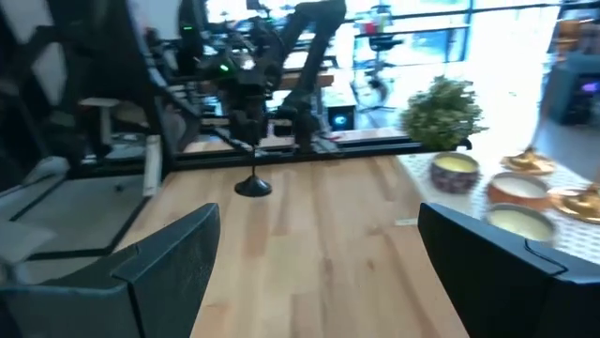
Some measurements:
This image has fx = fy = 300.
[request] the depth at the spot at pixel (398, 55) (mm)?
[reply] Approx. 3692 mm
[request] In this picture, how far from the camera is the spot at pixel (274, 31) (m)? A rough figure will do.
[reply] Approx. 0.65 m
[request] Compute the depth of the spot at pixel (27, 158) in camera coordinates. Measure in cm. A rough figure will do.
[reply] Approx. 266 cm
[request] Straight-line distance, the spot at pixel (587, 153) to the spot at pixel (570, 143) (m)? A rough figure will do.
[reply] Approx. 0.20 m
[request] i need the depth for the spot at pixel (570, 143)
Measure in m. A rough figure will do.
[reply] Approx. 2.50 m
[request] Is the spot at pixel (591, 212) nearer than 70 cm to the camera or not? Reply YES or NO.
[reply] YES
